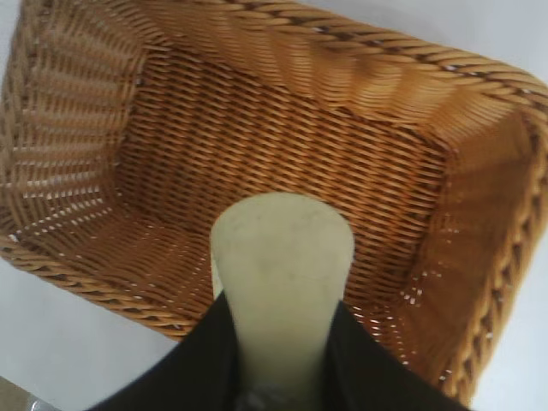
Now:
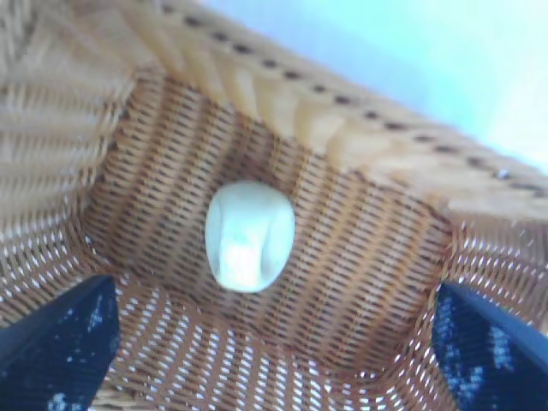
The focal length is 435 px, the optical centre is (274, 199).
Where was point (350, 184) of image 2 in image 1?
[341, 122]
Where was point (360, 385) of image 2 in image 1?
[373, 315]
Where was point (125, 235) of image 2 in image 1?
[150, 187]
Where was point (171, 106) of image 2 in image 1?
[178, 71]
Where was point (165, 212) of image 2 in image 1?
[181, 163]
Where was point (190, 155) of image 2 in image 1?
[197, 111]
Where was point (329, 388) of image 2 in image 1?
hidden
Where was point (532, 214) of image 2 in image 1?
[499, 109]
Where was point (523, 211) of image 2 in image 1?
[492, 108]
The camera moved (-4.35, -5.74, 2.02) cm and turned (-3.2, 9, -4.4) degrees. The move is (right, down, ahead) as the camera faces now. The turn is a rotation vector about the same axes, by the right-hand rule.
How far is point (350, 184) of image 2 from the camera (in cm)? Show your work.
Same point in image 1: (341, 122)
Lens distortion: small
With the camera's turn undone = (341, 122) rotated by (3.2, -9, 4.4) degrees = (279, 101)
Parallax in y = 101 − 184 = -83 px
Pixels from centre = 101 − 199 = -98 px
Depth = (focal length × move down − pixels from centre × move ahead) ÷ parallax = (435 × (-5.74) − (-98) × 2.02) ÷ (-83) = (-2496.9 − (-197.96)) ÷ (-83) = -2298.94 ÷ (-83) = 27.7 cm
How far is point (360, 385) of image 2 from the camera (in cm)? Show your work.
Same point in image 1: (373, 315)
Lens distortion: small
With the camera's turn undone = (373, 315) rotated by (3.2, -9, 4.4) degrees = (294, 292)
Parallax in y = 292 − 385 = -93 px
Pixels from centre = 292 − 199 = 93 px
Depth = (focal length × move down − pixels from centre × move ahead) ÷ parallax = (435 × (-5.74) − 93 × 2.02) ÷ (-93) = (-2496.9 − 187.86) ÷ (-93) = -2684.76 ÷ (-93) = 28.9 cm
